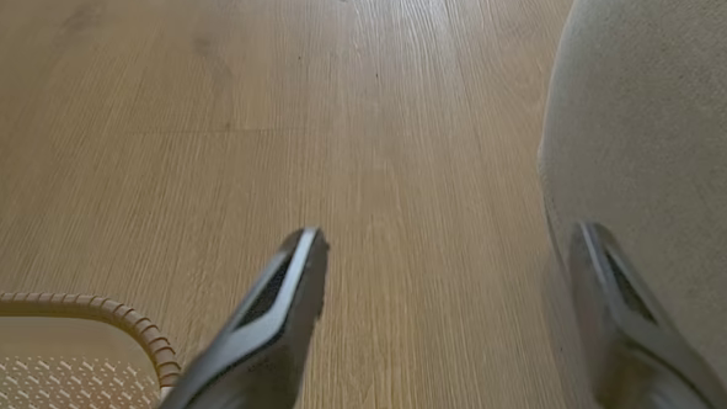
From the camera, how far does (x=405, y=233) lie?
1.794 feet

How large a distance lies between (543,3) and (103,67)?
549mm

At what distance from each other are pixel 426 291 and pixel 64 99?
0.452 m

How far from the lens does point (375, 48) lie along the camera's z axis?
72.7 centimetres

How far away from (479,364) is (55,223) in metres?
0.386

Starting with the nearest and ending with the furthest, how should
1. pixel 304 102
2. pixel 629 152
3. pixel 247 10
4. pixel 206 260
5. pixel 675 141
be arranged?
pixel 675 141
pixel 629 152
pixel 206 260
pixel 304 102
pixel 247 10

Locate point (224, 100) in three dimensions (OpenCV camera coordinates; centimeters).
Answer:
(-14.9, -11.3, 67.8)

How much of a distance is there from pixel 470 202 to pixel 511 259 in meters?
0.070

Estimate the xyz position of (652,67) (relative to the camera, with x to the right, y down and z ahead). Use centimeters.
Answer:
(12.9, -6.1, 25.7)

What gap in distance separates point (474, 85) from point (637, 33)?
411mm

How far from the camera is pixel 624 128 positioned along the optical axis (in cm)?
28.4

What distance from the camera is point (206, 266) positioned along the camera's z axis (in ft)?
1.761

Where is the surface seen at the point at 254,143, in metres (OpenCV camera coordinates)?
(-0.108, -0.061, 0.630)

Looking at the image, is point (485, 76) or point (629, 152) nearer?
point (629, 152)

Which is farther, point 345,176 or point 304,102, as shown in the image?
point 304,102

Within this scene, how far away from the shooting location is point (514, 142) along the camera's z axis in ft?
2.008

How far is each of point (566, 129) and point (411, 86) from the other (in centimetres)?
33.9

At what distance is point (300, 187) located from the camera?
0.588 metres

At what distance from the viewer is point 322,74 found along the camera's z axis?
0.698m

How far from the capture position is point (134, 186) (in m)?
0.602

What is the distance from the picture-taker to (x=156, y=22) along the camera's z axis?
2.558ft

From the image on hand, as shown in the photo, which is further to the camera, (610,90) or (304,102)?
(304,102)

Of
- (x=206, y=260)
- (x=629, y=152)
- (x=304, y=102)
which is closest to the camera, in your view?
(x=629, y=152)
